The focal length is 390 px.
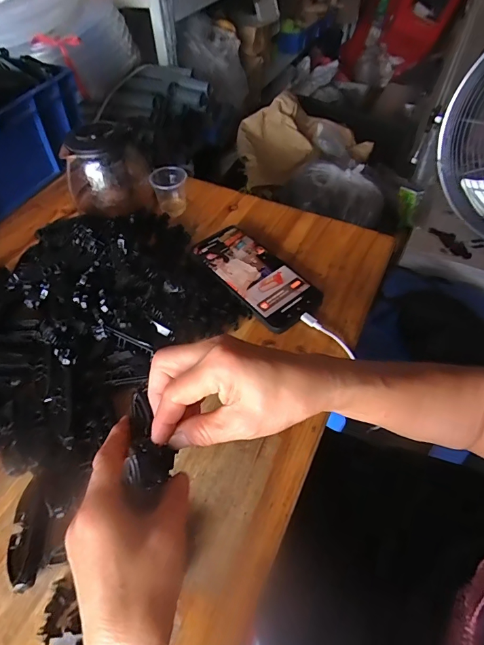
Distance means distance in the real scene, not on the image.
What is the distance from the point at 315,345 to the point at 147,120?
2.411 ft

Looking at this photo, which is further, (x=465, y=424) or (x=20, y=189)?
(x=20, y=189)

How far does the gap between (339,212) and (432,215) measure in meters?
0.227

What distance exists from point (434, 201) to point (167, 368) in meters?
0.837

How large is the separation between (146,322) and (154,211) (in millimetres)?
218

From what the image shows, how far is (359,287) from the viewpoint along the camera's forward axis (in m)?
0.462

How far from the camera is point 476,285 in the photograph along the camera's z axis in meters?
0.804

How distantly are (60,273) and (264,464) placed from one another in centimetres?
28.7

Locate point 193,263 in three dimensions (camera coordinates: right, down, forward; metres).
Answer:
(-0.059, -0.073, 0.475)

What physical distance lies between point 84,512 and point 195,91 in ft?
3.195

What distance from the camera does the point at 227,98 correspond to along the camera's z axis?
49.40 inches

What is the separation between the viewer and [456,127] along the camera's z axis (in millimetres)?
764

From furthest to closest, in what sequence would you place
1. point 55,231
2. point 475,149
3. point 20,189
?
point 475,149
point 20,189
point 55,231

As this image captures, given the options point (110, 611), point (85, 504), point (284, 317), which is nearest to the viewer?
point (110, 611)

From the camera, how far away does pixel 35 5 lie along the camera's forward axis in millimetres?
873

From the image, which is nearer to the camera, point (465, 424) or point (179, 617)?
point (179, 617)

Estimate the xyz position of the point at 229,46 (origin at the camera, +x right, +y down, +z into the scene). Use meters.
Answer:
(-0.041, -0.887, 1.219)

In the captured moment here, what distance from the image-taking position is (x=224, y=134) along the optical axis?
1.188 m

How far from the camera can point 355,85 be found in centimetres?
209.1

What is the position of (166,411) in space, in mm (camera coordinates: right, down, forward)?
(-48, 56, 248)

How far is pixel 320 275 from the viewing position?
0.468 metres

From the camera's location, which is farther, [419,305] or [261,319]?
[419,305]

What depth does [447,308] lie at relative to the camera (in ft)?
2.227
